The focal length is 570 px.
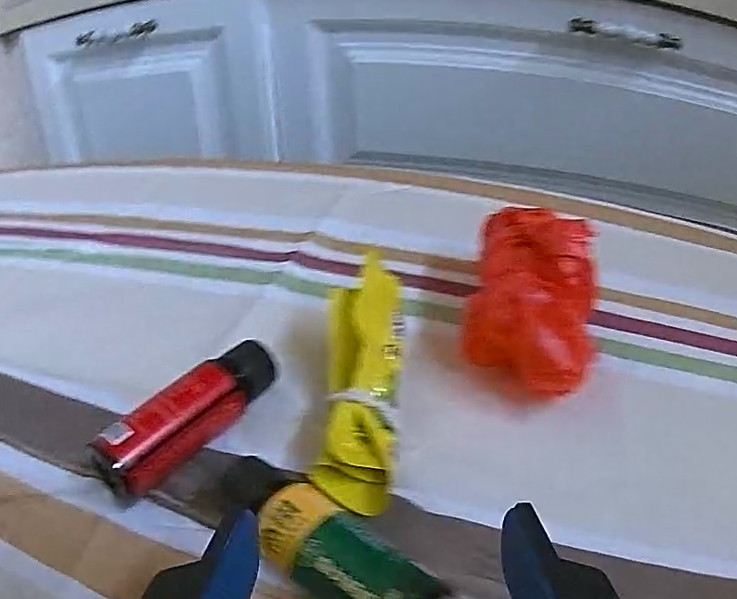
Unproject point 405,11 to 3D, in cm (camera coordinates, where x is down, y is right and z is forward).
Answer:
(-31.2, 3.7, 56.3)

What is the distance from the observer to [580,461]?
0.173 meters

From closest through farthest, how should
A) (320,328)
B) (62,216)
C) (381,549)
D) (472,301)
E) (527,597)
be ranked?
(527,597)
(381,549)
(472,301)
(320,328)
(62,216)

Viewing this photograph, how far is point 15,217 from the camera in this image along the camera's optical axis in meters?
0.356

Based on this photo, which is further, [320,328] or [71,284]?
[71,284]

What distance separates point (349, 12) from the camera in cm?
57.7

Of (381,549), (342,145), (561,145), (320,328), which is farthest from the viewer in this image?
(342,145)

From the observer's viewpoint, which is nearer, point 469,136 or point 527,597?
point 527,597

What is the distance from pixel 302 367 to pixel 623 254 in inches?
7.07

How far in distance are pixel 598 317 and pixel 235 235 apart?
189mm

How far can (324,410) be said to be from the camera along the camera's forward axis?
19.6 centimetres

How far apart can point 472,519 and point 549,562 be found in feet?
0.226

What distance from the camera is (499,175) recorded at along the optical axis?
2.143 feet

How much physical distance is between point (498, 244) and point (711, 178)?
0.516m

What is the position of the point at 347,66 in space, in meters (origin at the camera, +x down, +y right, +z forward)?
(-0.268, -0.025, 0.620)

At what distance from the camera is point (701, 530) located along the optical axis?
0.146 meters

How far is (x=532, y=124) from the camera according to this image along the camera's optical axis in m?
0.605

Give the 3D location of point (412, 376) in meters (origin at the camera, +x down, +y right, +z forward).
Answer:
(0.028, 0.016, 0.209)

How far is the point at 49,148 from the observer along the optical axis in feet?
2.474

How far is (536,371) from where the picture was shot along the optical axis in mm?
182

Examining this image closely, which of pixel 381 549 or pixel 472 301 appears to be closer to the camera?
pixel 381 549

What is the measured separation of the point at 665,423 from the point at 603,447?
0.097ft

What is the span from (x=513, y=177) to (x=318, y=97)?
0.808ft
